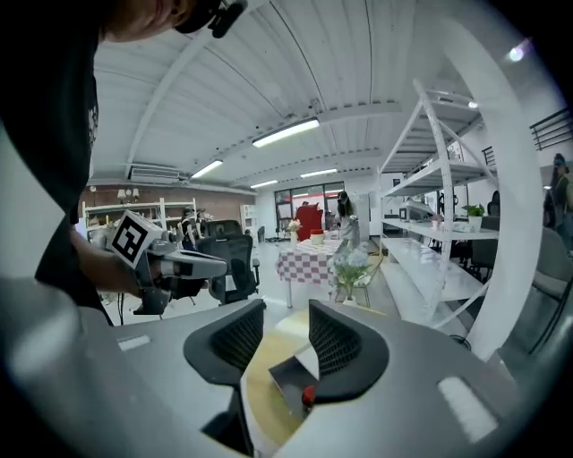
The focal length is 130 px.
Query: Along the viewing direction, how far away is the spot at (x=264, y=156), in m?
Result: That's 3.348 metres.
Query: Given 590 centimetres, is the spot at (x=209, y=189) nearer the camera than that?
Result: Yes.
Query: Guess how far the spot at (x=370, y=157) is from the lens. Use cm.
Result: 324.0 centimetres.
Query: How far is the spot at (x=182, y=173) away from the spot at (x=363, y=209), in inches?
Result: Estimated: 249.5 inches.
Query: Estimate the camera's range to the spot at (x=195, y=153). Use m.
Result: Around 2.577 metres.
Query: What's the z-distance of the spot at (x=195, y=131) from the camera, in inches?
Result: The depth is 72.0 inches.
